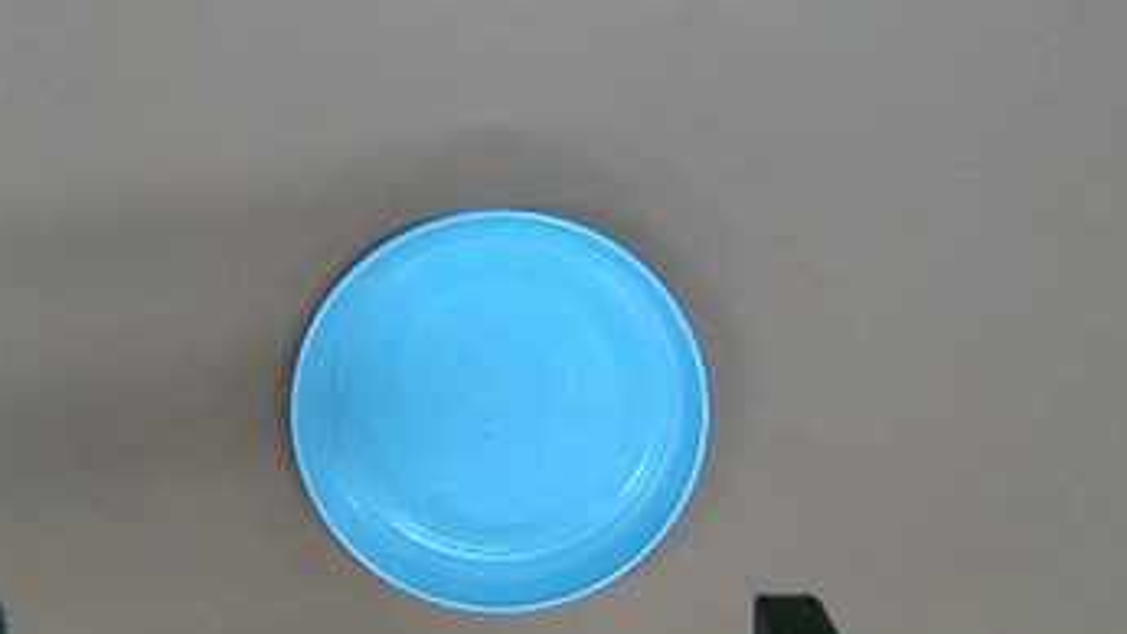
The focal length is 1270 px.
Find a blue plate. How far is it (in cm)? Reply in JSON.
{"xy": [501, 413], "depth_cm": 61.8}
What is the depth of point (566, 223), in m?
0.583
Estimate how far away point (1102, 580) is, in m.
0.632
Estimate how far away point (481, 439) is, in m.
0.620
